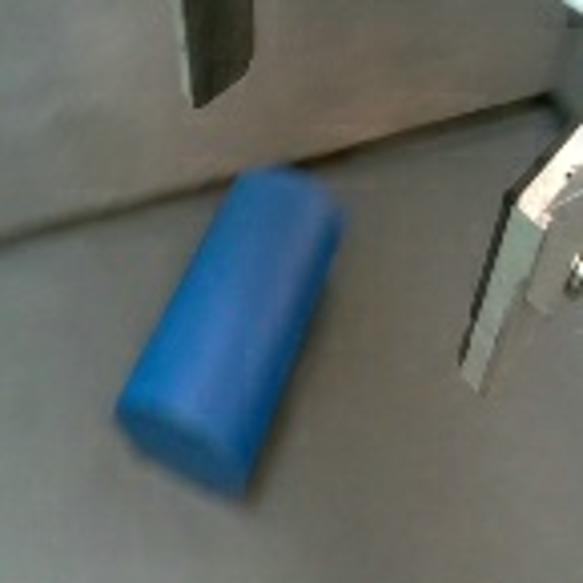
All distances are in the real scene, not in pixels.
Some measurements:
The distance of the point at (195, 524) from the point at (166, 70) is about 161 millimeters.
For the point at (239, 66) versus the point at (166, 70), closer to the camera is the point at (239, 66).
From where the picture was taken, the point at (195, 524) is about 226 millimeters away.
